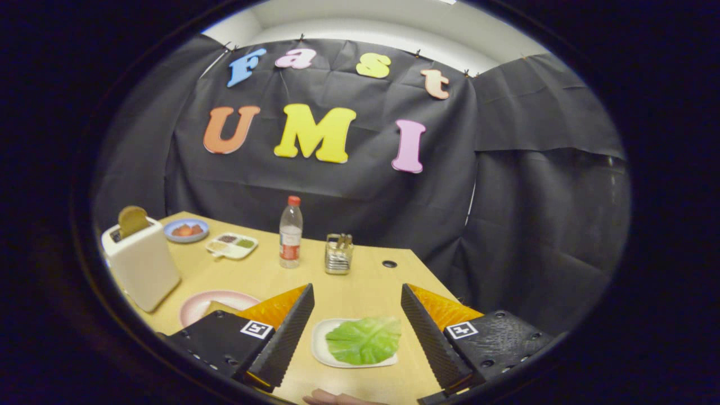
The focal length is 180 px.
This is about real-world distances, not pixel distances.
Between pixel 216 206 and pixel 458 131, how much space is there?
135.8 cm

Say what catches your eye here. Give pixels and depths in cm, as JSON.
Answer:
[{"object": "cutlery holder", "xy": [338, 253], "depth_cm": 47.7}]

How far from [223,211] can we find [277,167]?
1.301ft

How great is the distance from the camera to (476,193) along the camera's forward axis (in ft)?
2.69

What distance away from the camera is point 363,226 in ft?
2.88

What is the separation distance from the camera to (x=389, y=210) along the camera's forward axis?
88.7 cm

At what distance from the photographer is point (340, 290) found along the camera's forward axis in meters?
0.42

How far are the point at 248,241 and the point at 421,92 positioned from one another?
1171 mm

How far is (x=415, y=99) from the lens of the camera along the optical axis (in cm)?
79.1

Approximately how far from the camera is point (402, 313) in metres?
0.35

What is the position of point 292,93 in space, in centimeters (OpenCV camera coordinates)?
(-37.5, -66.0, 69.4)

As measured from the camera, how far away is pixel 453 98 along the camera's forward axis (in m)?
0.79

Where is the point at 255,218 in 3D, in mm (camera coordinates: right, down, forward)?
(-531, 71, 760)

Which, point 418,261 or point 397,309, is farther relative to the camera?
point 418,261

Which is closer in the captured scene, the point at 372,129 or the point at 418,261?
the point at 418,261

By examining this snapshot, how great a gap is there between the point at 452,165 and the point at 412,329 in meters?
0.85

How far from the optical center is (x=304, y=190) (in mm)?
795

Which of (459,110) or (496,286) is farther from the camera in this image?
(459,110)
